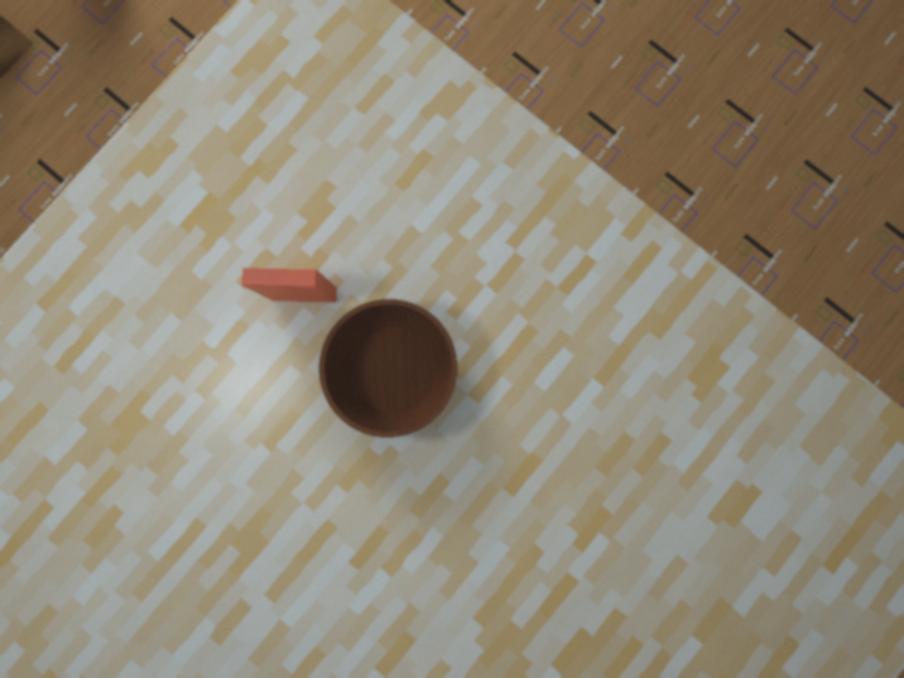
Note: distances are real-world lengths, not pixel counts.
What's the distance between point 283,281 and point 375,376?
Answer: about 4.9 inches
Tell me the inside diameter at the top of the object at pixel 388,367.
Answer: about 4.2 inches
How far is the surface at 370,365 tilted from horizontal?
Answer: about 0 deg
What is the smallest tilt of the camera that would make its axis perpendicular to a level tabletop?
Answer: about 5 deg
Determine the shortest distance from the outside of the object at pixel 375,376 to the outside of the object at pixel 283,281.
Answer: about 1.0 inches
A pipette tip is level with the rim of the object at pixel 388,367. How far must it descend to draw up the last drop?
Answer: about 1.9 inches
